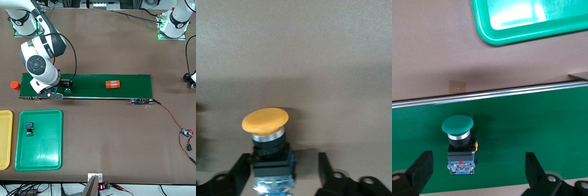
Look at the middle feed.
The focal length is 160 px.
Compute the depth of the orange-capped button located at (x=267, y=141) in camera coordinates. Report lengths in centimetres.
The camera is 12.5 cm from the orange-capped button located at (x=267, y=141).
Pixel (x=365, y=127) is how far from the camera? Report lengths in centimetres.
14.9 cm from the camera.
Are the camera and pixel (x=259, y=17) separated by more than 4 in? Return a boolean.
True
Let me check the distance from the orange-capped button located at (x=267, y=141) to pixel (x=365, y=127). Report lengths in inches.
I'd say 3.6 in.
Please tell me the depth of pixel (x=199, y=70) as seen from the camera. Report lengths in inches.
Estimated at 5.6 in.
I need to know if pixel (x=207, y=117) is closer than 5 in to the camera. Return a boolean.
False
